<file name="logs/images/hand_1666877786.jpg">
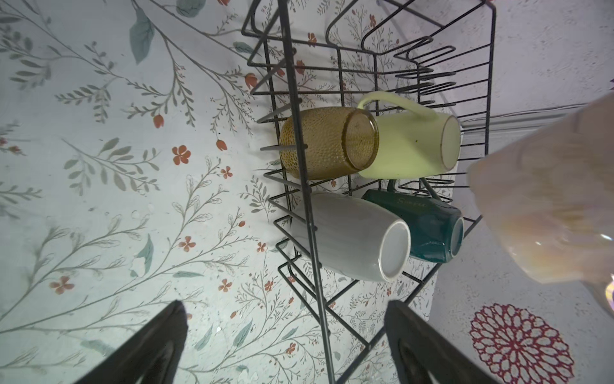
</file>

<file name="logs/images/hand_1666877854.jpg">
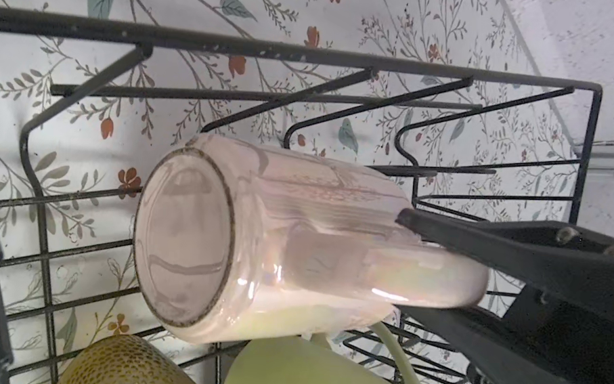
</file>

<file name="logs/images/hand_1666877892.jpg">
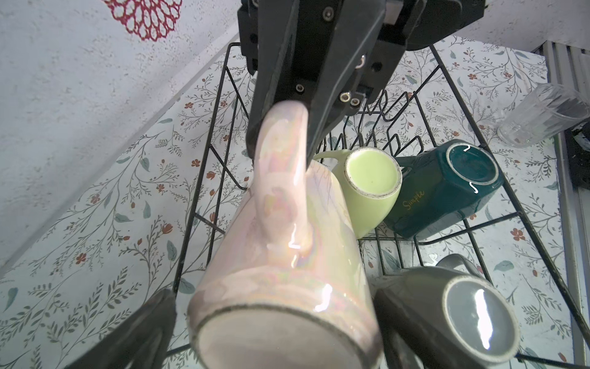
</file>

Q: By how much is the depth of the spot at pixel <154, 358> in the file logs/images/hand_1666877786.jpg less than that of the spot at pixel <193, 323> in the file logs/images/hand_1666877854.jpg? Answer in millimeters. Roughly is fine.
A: 102 mm
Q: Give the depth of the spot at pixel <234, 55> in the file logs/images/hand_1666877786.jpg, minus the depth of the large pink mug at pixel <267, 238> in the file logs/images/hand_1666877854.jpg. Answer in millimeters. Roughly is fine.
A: 53 mm
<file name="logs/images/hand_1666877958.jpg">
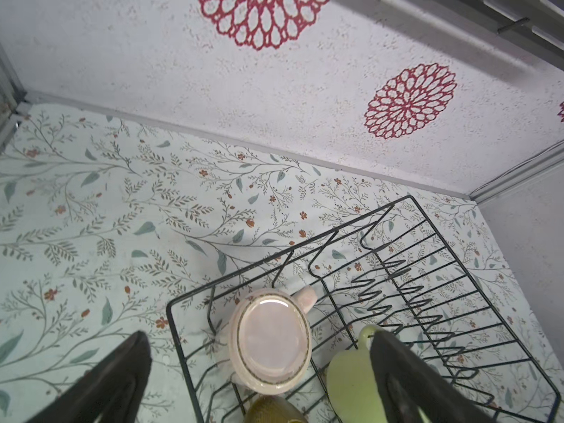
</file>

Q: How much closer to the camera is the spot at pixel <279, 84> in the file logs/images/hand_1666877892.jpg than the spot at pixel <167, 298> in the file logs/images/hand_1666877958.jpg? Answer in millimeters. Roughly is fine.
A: 222 mm
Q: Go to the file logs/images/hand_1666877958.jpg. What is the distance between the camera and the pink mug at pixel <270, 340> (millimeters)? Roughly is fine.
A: 219 mm
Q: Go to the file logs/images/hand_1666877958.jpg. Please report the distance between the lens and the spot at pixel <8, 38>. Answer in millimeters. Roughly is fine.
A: 333 mm
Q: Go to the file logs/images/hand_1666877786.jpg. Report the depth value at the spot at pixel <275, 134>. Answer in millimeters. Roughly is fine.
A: 256 mm
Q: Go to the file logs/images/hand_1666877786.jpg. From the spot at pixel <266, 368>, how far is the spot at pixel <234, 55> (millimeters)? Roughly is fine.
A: 351 mm
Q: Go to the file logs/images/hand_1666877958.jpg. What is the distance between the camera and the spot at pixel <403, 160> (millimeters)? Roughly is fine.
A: 668 mm
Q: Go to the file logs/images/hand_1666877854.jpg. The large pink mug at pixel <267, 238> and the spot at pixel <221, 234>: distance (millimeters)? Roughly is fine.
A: 18 mm
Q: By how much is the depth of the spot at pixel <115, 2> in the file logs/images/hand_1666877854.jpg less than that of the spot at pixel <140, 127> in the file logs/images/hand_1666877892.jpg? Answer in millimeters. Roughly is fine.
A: 193 mm
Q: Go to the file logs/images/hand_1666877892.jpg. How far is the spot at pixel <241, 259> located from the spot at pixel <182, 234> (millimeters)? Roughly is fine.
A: 282 mm
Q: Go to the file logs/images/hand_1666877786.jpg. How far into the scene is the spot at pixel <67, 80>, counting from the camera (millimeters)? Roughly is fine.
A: 152 mm
